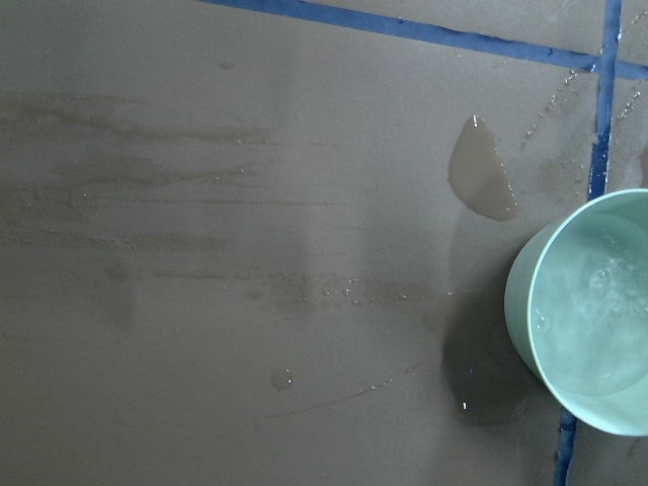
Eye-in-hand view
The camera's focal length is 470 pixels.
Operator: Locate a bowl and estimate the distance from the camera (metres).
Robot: (527, 305), 0.227 m
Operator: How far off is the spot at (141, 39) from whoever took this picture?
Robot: 0.244 m
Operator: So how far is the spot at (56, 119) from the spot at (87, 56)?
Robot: 0.037 m
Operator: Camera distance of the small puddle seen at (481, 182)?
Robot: 0.267 m
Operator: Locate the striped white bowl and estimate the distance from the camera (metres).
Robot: No striped white bowl in view, so I can't say.
